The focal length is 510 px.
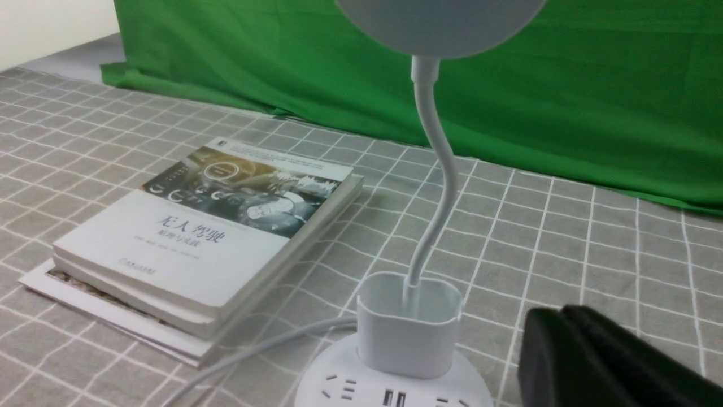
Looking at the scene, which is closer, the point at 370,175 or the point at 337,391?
the point at 337,391

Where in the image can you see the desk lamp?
(407, 333)

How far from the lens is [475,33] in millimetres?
184

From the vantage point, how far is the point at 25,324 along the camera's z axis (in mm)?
419

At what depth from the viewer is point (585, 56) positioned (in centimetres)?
56.5

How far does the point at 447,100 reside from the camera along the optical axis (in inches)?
26.11

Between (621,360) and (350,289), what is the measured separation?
1.262 feet

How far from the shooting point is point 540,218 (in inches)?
22.12

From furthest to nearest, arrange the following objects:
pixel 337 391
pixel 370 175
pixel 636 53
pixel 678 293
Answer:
pixel 370 175 > pixel 636 53 > pixel 678 293 > pixel 337 391

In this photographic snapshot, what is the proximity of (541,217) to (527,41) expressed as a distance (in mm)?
201

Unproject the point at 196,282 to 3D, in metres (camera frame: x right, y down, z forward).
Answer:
(-0.142, 0.057, 0.415)

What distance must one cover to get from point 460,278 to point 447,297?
0.454 ft

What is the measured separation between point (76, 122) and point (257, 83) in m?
0.27

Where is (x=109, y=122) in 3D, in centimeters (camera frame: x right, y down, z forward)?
(-38.4, -13.2, 75.3)

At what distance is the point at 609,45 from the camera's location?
54.9cm

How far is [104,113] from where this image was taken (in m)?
0.78

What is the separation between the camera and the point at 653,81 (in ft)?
1.80

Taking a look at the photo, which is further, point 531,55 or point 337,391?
point 531,55
